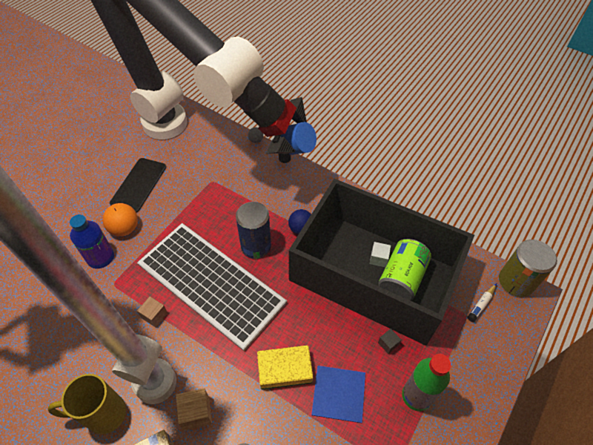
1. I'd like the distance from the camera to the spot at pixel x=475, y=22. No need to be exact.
279 centimeters
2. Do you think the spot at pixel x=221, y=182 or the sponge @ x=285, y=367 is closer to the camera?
the sponge @ x=285, y=367
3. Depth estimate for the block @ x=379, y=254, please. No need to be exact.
101 centimeters
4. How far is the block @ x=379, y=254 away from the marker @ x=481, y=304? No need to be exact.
22 centimeters
